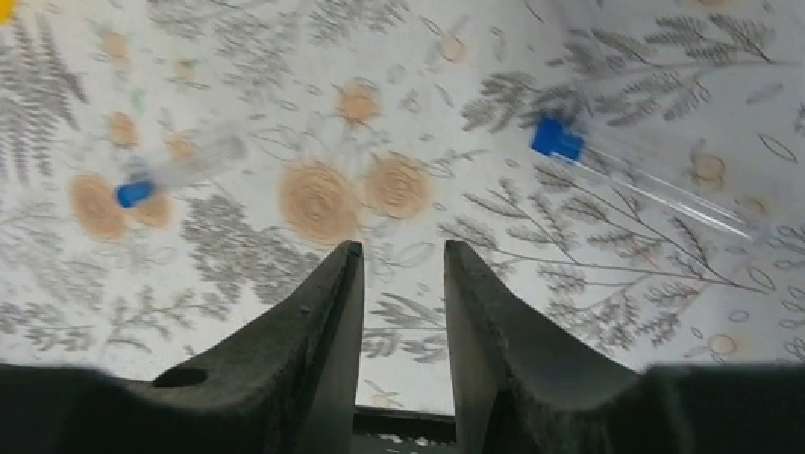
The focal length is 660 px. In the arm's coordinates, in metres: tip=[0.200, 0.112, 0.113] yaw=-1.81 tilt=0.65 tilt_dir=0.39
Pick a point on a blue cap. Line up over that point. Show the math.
Blue cap: pixel (558, 143)
Where the gripper would land: (529, 127)
Error right in the image ≈ 0.013 m
Error up in the image ≈ -0.002 m
Image right, in the arm's axes = (cos(yaw), sin(yaw)) = (cos(-1.81), sin(-1.81)) = (-0.237, -0.972)
Image up, in the arm's axes = (-sin(yaw), cos(yaw)) = (0.972, -0.237)
Move = error right · image right + error up · image up = 0.013 · (-0.237, -0.972) + (-0.002) · (0.972, -0.237) = (-0.005, -0.012) m
New position = tip + move = (0.200, 0.112) + (-0.005, -0.012) = (0.195, 0.100) m
Length of the move = √((-0.005)² + (-0.012)²) = 0.013 m
Already lined up (within 0.02 m)? 0.013 < 0.02, so yes
